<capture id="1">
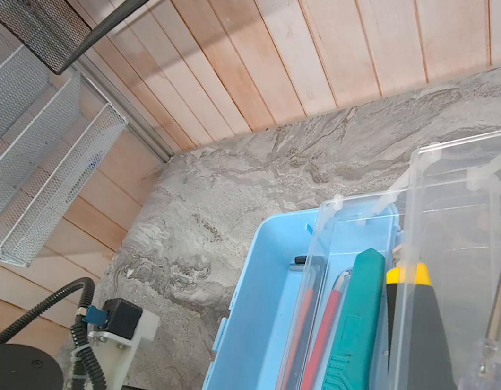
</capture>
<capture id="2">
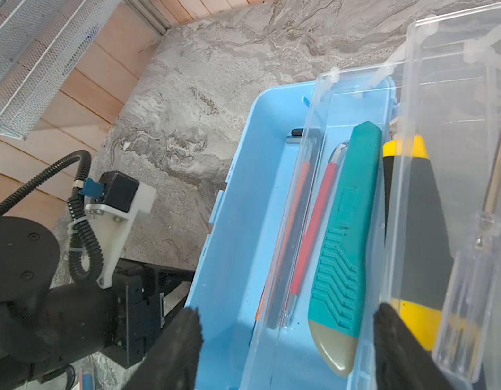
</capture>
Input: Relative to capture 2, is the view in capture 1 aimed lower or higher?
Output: Higher.
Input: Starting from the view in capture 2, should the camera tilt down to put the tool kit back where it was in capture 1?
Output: No.
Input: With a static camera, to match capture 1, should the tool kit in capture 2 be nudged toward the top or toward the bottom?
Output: Toward the bottom.
